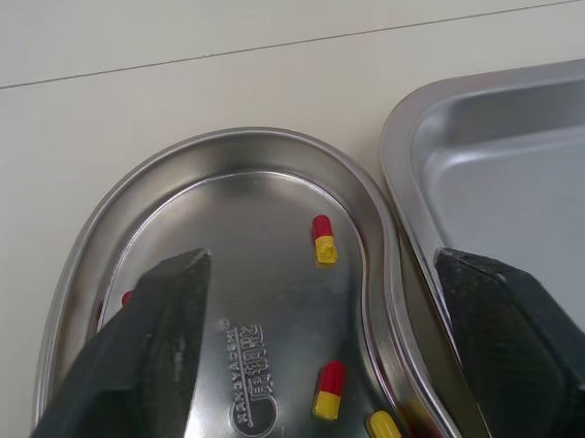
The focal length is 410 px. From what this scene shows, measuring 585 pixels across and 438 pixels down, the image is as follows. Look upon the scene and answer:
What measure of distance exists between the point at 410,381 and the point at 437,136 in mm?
105

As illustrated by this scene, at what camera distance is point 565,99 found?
18.6cm

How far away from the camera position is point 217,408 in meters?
0.130

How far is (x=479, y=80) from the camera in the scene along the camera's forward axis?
7.10 inches

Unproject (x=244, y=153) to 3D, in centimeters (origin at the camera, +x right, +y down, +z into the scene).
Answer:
(-2.0, -2.7, 16.8)

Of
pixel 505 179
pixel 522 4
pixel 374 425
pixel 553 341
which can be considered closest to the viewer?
pixel 553 341

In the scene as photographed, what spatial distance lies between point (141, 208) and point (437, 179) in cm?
12.7

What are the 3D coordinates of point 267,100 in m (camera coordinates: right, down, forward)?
(-0.013, -0.062, 0.212)

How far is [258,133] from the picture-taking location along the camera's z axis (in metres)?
0.164

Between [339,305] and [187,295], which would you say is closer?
[187,295]

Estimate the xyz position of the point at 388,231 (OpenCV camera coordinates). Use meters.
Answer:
(0.034, 0.004, 0.145)

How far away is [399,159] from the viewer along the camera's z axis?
0.158 metres

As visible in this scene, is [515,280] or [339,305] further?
[339,305]

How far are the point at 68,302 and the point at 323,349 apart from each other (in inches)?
3.56

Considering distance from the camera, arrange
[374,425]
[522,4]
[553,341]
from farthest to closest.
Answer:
[522,4] > [374,425] > [553,341]

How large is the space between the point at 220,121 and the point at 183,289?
144 mm

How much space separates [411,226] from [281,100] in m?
0.104

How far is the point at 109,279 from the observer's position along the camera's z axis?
15.1 cm

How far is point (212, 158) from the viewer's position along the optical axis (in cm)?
16.8

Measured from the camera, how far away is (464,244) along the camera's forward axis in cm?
16.7

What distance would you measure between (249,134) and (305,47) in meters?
0.094

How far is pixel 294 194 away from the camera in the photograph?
0.561ft

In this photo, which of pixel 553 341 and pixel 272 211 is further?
pixel 272 211
